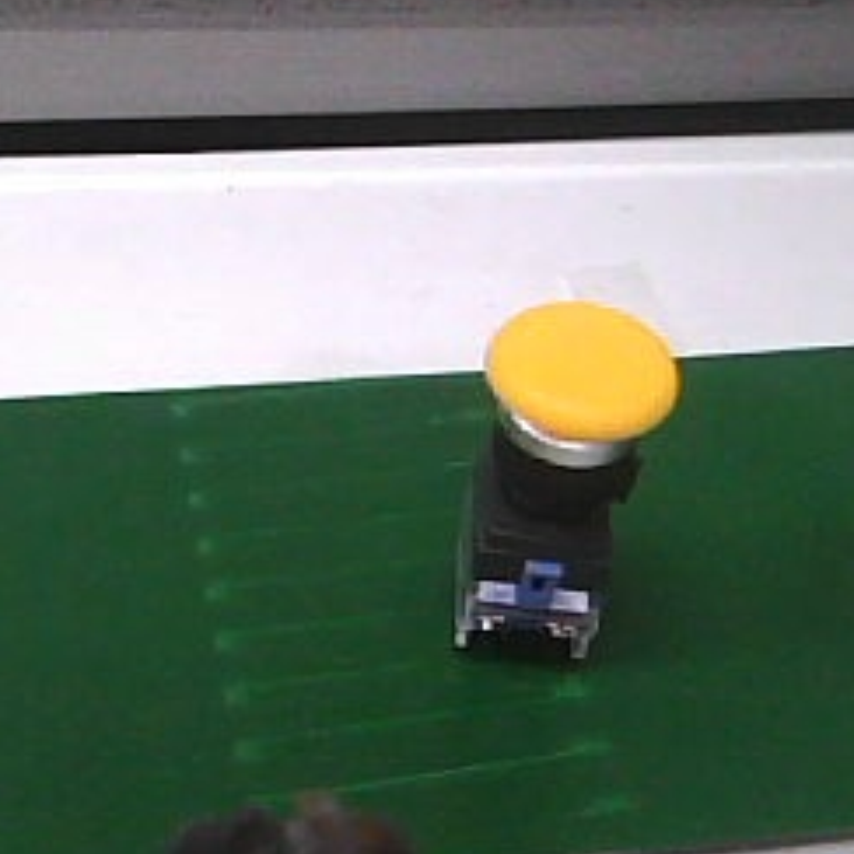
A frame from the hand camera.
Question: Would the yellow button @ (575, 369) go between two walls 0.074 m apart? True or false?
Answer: true

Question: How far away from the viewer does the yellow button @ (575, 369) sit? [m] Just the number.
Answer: 0.33

